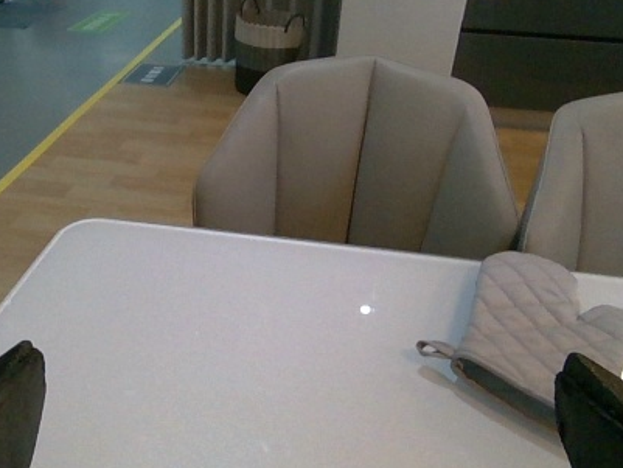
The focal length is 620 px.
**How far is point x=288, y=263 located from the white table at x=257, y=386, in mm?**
244

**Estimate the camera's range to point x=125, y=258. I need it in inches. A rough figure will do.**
30

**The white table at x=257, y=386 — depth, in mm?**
575

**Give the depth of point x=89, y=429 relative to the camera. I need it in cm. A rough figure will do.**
51

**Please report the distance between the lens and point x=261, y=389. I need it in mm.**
574

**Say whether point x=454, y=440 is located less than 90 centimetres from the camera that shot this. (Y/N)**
Y.

